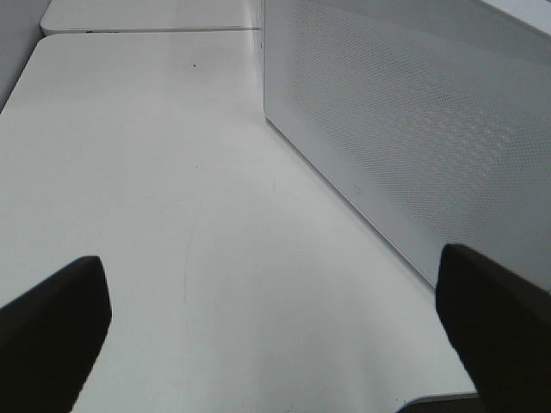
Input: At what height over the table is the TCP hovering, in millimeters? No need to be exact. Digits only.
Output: 254
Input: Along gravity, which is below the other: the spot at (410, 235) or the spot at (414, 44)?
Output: spot at (410, 235)
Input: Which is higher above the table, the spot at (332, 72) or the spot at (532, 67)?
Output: spot at (532, 67)
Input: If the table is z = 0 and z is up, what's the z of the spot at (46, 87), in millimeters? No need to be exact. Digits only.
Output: 0
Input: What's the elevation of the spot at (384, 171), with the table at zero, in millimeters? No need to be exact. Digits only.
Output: 84
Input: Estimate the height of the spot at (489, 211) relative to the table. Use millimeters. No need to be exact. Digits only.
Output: 129
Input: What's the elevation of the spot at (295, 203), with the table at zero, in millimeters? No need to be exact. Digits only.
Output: 0
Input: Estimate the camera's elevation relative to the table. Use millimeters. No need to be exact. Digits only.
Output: 366
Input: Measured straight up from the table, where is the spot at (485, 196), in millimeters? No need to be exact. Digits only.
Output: 137
